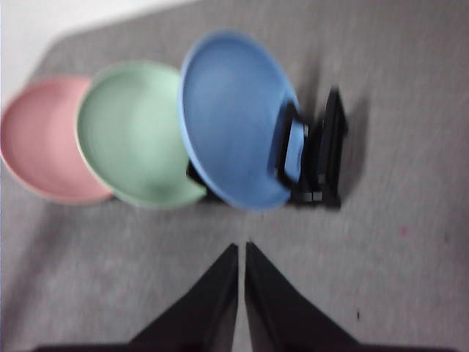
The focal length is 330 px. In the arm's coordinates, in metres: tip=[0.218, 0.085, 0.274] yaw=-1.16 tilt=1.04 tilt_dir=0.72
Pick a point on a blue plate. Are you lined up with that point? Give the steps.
Blue plate: pixel (235, 89)
Where the gripper would land if it went straight down: (361, 342)
Offset right in the image ~ -0.068 m
Offset up in the image ~ 0.244 m
Image right, in the arm's axes = (cos(yaw), sin(yaw)) = (cos(-1.16), sin(-1.16)) = (0.399, -0.917)
Image up, in the arm's axes = (-sin(yaw), cos(yaw)) = (0.917, 0.399)
Move = offset right * image right + offset up * image up = -0.068 * (0.399, -0.917) + 0.244 * (0.917, 0.399) = (0.197, 0.160) m
New position = tip + move = (0.218, 0.085) + (0.197, 0.160) = (0.415, 0.245) m
Distance to move = sqrt(0.197**2 + 0.160**2) = 0.254 m
Lined up (within 0.02 m)? 0.254 >= 0.02, so no
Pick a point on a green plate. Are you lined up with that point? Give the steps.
Green plate: pixel (130, 146)
Where the gripper would land if it went straight down: (361, 342)
Offset right in the image ~ -0.228 m
Offset up in the image ~ 0.227 m
Image right, in the arm's axes = (cos(yaw), sin(yaw)) = (cos(-1.16), sin(-1.16)) = (0.399, -0.917)
Image up, in the arm's axes = (-sin(yaw), cos(yaw)) = (0.917, 0.399)
Move = offset right * image right + offset up * image up = -0.228 * (0.399, -0.917) + 0.227 * (0.917, 0.399) = (0.117, 0.300) m
New position = tip + move = (0.218, 0.085) + (0.117, 0.300) = (0.335, 0.385) m
Distance to move = sqrt(0.117**2 + 0.300**2) = 0.322 m
Lined up (within 0.02 m)? 0.322 >= 0.02, so no
